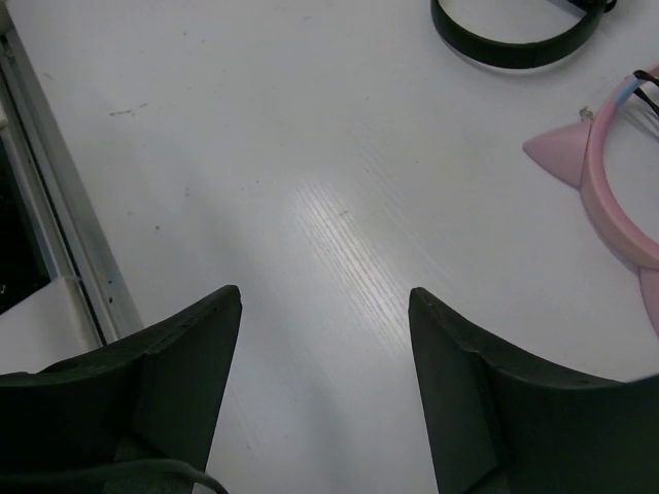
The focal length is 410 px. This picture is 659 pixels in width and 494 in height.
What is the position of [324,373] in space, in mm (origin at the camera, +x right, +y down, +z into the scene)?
(-10, 91, 286)

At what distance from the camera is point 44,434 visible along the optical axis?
0.177ft

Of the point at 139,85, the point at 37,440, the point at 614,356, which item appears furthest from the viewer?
the point at 139,85

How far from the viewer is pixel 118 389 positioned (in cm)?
6.8

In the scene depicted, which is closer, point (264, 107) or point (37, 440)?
point (37, 440)

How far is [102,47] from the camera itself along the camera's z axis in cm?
43.6

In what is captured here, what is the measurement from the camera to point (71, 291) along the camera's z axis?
34.1 centimetres

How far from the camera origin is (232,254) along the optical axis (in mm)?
329

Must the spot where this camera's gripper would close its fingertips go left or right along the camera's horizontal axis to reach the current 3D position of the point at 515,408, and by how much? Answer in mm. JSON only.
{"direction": "right", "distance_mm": 32}

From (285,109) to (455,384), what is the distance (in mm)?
326

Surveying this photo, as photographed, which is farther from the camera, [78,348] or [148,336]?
[78,348]

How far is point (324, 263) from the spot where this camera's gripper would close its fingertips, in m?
0.164

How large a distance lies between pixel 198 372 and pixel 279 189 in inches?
9.84

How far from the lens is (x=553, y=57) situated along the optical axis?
32.1 cm

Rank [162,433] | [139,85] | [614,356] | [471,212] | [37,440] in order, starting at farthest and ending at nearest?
1. [139,85]
2. [471,212]
3. [614,356]
4. [162,433]
5. [37,440]

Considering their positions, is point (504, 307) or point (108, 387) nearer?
point (108, 387)

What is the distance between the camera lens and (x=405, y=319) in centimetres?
28.9

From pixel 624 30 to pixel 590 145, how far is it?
140 millimetres

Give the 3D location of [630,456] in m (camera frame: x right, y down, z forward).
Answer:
(0.030, 0.022, 0.041)

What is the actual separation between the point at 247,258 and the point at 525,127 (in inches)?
9.72

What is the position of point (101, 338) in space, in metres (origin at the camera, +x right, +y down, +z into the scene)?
(-0.199, 0.079, 0.337)

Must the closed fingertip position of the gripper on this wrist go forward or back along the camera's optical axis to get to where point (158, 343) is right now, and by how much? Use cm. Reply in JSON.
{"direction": "back", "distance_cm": 5.9}

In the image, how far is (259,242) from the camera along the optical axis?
328mm

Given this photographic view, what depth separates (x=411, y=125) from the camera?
0.340 metres

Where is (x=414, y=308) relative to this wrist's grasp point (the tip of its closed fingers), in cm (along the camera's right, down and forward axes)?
(3.2, 0.3, -1.1)

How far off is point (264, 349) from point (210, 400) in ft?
0.617

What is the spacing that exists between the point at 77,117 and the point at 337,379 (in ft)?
1.211
